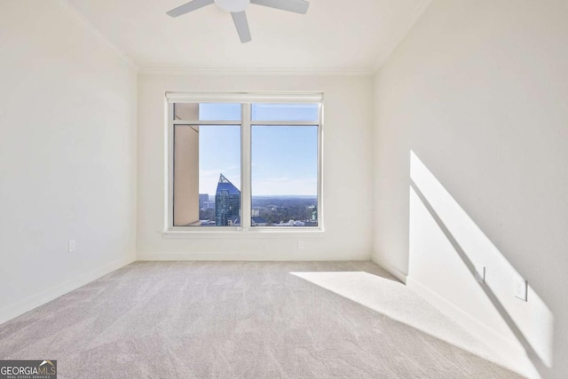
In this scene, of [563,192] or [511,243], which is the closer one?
[563,192]

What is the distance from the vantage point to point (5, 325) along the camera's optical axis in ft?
6.48

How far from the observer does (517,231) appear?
156 cm

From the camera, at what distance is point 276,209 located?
159 inches

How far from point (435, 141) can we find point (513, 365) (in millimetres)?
1651

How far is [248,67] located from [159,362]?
343 cm

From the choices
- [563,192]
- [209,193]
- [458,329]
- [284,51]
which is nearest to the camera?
[563,192]

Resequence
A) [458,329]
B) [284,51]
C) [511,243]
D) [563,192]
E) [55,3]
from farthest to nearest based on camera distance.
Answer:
[284,51], [55,3], [458,329], [511,243], [563,192]

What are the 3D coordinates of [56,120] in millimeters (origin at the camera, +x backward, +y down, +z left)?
(-2482, -634, 2086)

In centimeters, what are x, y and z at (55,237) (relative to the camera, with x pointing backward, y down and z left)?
(-249, 44, 210)

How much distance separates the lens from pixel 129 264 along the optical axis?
3.60 m

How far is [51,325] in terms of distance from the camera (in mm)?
1999

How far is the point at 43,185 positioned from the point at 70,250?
706 millimetres

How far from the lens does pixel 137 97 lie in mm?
3803

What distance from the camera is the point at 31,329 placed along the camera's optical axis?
1.92 m

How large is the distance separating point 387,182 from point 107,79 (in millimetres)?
3594

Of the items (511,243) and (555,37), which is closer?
(555,37)

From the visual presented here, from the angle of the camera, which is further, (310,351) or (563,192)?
(310,351)

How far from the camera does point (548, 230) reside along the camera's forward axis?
1387 mm

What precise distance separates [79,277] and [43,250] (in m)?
0.54

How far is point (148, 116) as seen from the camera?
382cm

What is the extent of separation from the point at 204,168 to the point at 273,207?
118 centimetres

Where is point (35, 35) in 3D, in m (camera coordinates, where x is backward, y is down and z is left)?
(-2.28, -1.29, 2.08)
